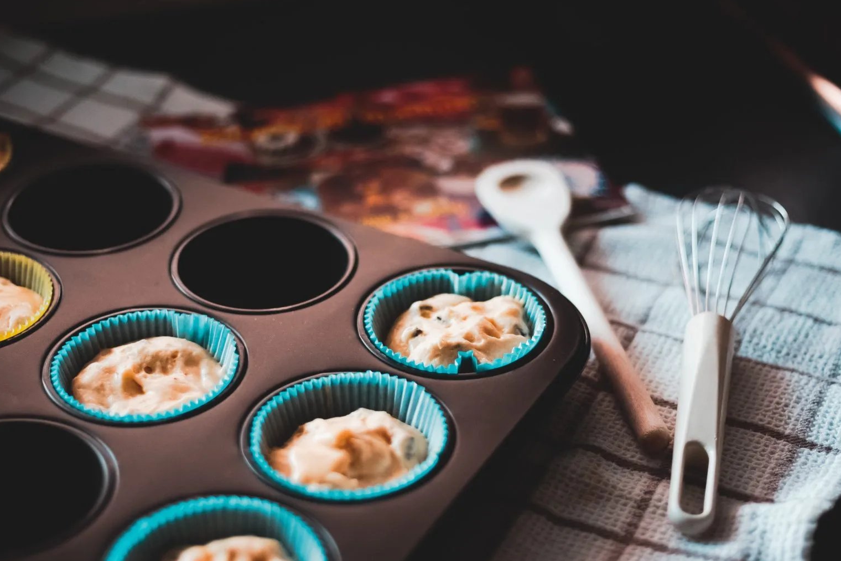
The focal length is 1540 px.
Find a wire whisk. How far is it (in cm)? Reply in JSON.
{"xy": [707, 335], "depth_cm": 55.4}
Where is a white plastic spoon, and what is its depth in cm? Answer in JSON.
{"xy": [541, 226], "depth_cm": 64.1}
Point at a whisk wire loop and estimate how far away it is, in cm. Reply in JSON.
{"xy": [725, 245], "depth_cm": 64.1}
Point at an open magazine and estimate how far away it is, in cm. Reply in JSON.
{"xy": [392, 154], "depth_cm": 71.5}
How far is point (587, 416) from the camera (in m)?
0.56
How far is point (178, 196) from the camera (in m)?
0.61
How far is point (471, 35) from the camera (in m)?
0.83
